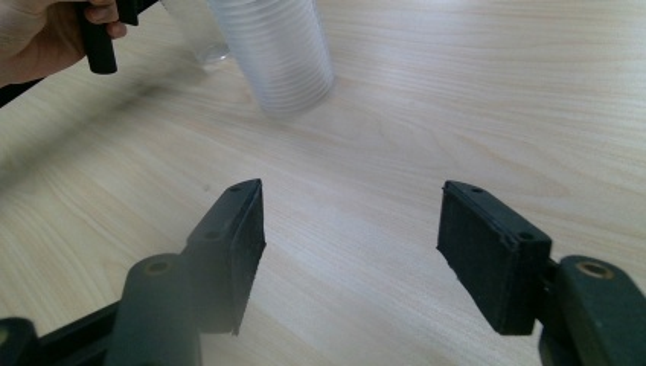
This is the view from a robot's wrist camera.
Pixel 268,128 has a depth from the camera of 0.265 metres.
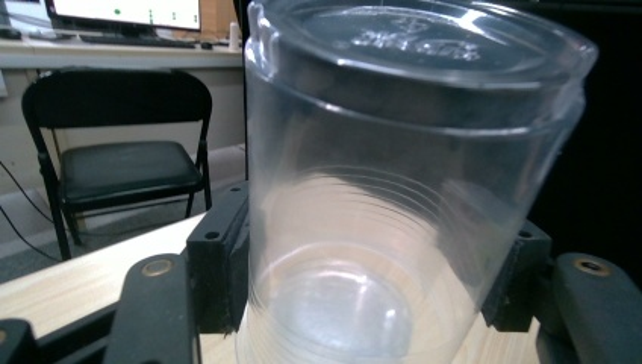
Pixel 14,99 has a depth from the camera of 1.010 metres.
